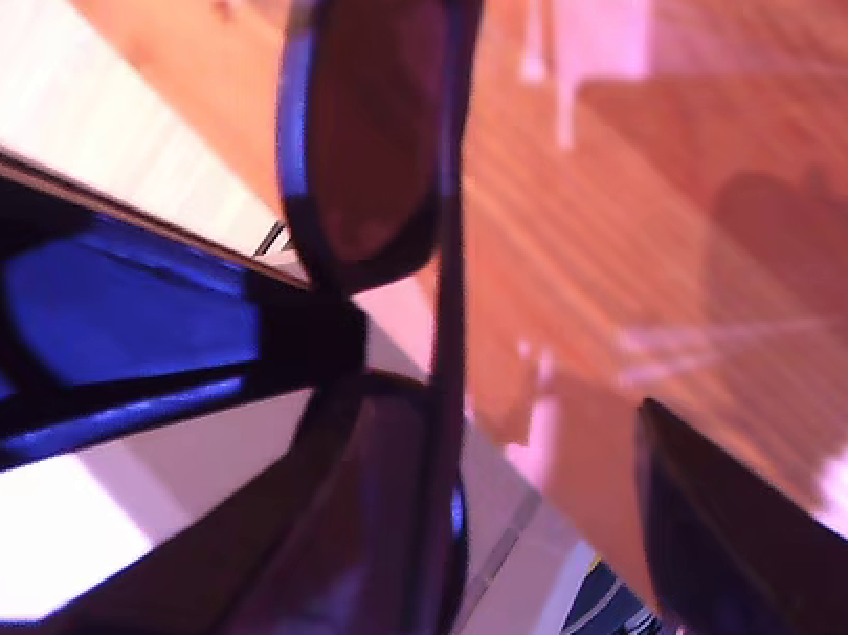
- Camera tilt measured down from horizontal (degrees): 59 deg
